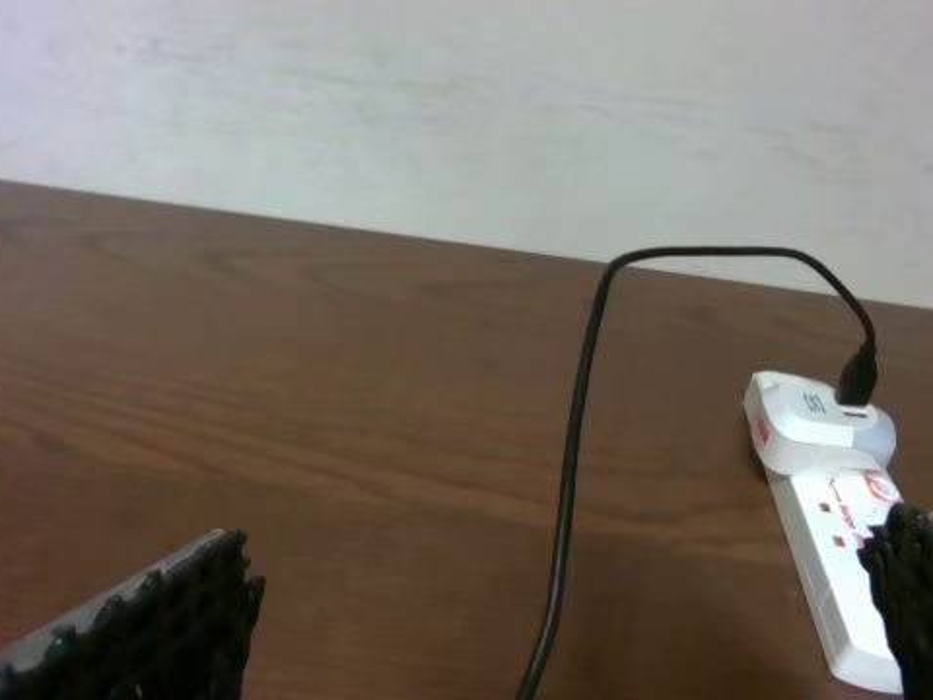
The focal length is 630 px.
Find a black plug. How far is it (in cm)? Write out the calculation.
Pixel: (854, 387)
Edge pixels: (849, 405), (870, 342)
Size in pixels = sqrt((870 - 849)^2 + (405 - 342)^2) = 66 px
True size ≈ 3.5 cm
Distance = focal length * true size / size in pixels = 630 * 3.5 / 66 = 33.4 cm
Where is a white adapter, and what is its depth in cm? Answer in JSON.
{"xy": [825, 444], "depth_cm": 32.1}
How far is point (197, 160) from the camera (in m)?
0.613
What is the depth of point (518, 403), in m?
0.399
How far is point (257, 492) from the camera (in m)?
0.315
